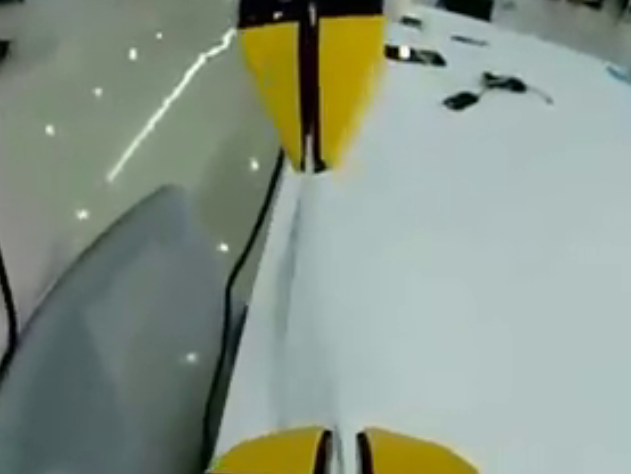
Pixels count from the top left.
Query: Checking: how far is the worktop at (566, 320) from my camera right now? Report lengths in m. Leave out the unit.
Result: 0.552
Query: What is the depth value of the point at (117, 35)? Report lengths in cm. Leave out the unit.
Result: 342.8
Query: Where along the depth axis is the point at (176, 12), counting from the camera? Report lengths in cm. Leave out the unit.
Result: 390.4
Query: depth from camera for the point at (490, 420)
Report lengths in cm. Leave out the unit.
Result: 44.0
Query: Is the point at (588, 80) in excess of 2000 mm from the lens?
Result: nope
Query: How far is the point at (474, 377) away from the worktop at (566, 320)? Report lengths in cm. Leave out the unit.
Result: 17.2
